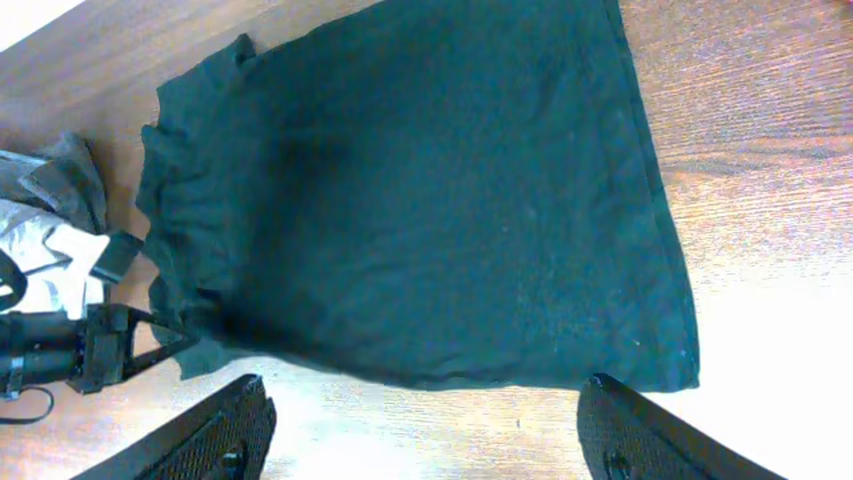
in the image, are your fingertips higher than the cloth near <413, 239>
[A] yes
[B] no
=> B
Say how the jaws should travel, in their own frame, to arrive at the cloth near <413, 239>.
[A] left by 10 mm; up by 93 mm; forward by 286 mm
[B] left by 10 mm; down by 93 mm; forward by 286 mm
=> B
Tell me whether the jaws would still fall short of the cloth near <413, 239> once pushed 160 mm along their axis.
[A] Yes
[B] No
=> A
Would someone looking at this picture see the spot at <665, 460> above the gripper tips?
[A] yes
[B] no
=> B
